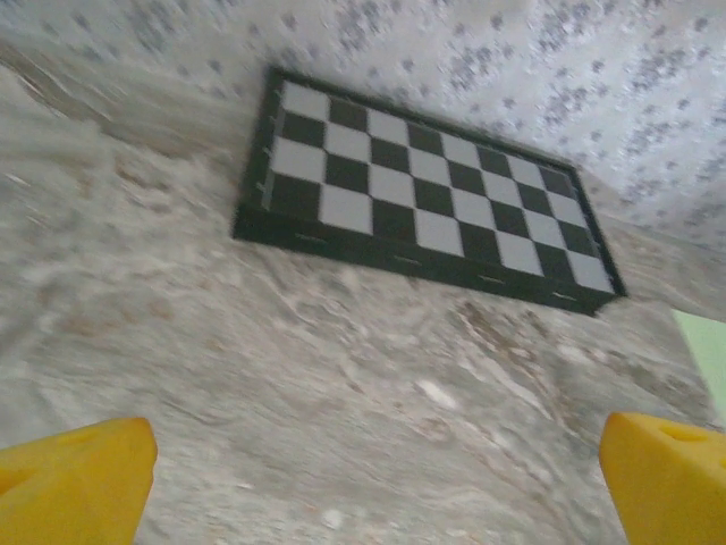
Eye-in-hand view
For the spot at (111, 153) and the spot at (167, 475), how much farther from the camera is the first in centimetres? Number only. 11
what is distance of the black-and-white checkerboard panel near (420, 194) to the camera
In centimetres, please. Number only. 38
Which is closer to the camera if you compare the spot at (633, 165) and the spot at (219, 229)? spot at (219, 229)
